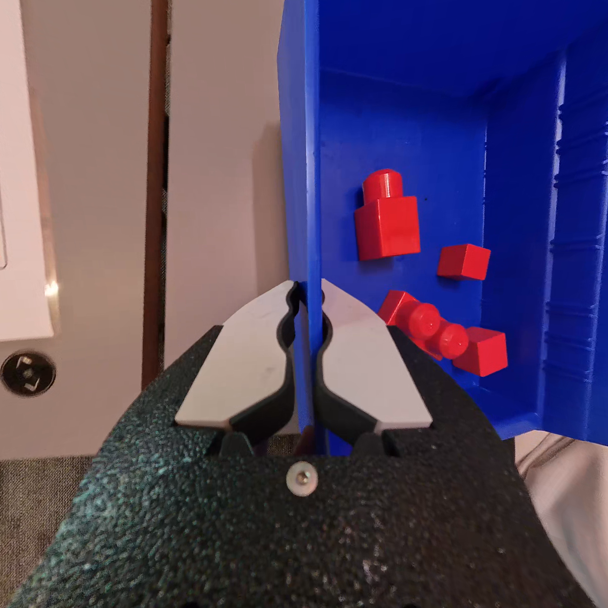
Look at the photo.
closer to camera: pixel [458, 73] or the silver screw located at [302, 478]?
The silver screw located at [302, 478].
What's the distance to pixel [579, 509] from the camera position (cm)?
About 31.1cm.
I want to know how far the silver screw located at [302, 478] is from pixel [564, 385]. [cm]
About 23.2cm.
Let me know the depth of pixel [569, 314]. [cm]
About 17.8cm.
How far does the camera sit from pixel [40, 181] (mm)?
About 186mm.
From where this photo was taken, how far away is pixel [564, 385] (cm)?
About 18.5cm.
